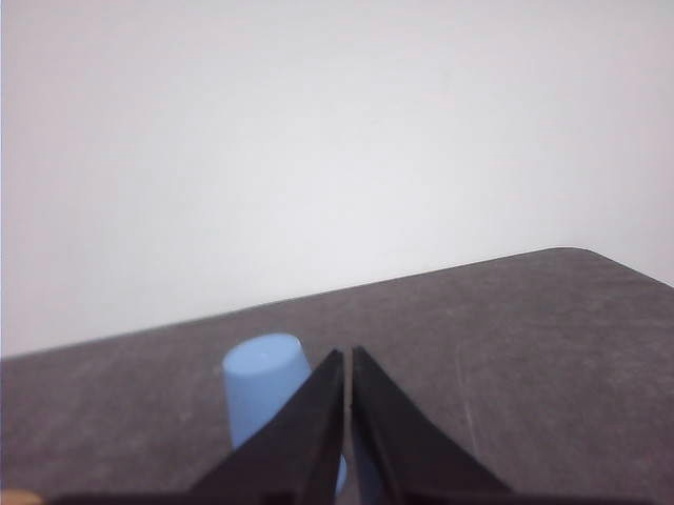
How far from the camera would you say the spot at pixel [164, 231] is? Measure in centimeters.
71.6 cm.
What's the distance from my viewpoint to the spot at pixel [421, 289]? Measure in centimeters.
I'd say 70.2 cm.
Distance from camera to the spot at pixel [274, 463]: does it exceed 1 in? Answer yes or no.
yes
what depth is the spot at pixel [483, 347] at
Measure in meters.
Its depth is about 0.507 m.
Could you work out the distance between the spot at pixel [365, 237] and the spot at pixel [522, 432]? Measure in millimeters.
Roughly 411 mm in a straight line.
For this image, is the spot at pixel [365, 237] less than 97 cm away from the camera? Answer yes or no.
yes
